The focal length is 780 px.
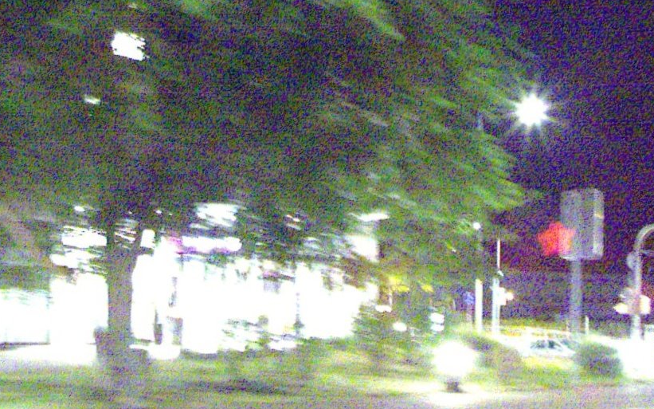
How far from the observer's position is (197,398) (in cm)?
1029

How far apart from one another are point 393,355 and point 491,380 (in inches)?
204

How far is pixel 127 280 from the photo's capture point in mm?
10033

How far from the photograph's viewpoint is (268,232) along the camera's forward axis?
38.4ft

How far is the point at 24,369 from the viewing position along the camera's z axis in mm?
14189

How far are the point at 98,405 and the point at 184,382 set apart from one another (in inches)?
106

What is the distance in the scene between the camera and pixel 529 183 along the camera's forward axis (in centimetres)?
2103

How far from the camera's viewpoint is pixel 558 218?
16860 mm

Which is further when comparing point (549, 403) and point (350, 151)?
point (549, 403)

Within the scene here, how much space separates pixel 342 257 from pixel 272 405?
5089 millimetres

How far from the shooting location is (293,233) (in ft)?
38.7

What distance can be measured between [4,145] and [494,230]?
554 inches

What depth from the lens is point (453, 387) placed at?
12945mm

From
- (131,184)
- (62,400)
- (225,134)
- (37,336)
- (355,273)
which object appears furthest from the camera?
(37,336)

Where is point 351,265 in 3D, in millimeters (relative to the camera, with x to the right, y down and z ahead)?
(421, 1069, 14667)

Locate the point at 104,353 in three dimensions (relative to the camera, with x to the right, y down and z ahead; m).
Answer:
(-3.24, 2.06, 11.03)

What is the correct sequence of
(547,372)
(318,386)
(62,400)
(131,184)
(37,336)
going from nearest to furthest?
(62,400)
(131,184)
(318,386)
(547,372)
(37,336)

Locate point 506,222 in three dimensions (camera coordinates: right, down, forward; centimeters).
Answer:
(447, 50, 2119)

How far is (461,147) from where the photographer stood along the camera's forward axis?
11780 millimetres

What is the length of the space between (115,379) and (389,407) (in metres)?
3.94

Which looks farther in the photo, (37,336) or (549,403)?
(37,336)

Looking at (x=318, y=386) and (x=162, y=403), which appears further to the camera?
(x=318, y=386)

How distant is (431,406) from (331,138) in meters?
3.79
